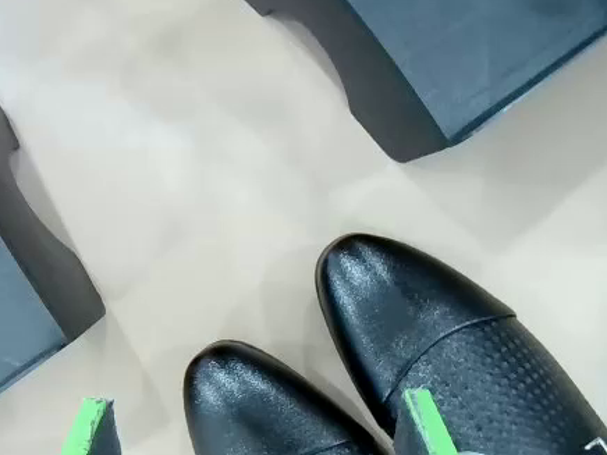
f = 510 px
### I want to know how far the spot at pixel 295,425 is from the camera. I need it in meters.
0.204

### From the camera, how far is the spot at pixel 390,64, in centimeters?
20.8

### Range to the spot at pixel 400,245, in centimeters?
23.3

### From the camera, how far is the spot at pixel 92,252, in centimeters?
26.2

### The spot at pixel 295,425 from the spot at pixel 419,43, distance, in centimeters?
17.2

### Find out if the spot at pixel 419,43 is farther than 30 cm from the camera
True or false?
False

